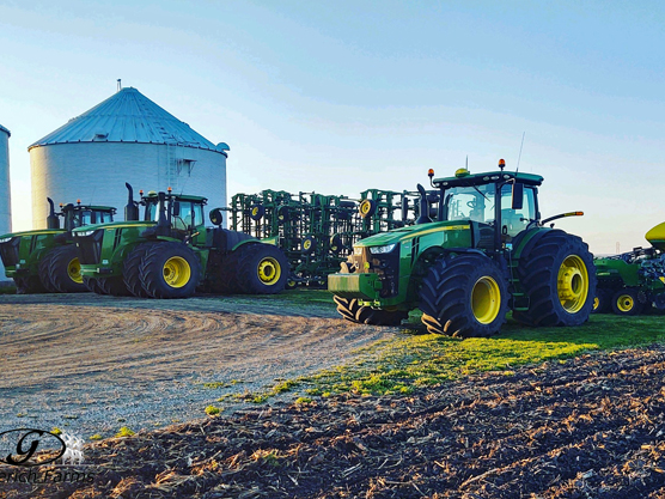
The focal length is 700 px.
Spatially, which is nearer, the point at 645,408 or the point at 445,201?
the point at 645,408

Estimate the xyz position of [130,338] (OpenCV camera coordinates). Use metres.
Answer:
(-2.78, 1.22, 9.60)

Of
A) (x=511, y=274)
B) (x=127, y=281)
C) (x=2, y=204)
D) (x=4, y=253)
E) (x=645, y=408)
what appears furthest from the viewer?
(x=2, y=204)

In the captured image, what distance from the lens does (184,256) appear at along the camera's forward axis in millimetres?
16605

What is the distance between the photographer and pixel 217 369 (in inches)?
285

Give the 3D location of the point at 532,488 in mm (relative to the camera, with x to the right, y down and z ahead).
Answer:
(1028, 1228, 3624)

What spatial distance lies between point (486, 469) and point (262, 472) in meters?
1.23

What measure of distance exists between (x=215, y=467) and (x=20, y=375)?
12.6 ft

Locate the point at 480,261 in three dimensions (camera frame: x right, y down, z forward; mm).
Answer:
(1940, 157, 9231)

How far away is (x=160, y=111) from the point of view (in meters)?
33.4

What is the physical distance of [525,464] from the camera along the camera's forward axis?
13.0 ft

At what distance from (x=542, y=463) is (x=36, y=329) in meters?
8.63

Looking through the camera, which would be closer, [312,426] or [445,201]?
[312,426]

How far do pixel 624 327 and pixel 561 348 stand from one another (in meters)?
2.82

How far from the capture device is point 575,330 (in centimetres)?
999

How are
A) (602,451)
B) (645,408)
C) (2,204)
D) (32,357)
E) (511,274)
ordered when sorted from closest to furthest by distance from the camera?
(602,451) → (645,408) → (32,357) → (511,274) → (2,204)

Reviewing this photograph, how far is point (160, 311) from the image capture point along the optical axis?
13.0 m

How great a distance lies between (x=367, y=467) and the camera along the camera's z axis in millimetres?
3937

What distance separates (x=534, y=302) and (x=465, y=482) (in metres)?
6.83

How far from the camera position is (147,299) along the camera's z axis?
623 inches

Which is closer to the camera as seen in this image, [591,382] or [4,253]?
[591,382]

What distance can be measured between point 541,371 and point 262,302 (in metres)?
8.99

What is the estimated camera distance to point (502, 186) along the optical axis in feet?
33.5
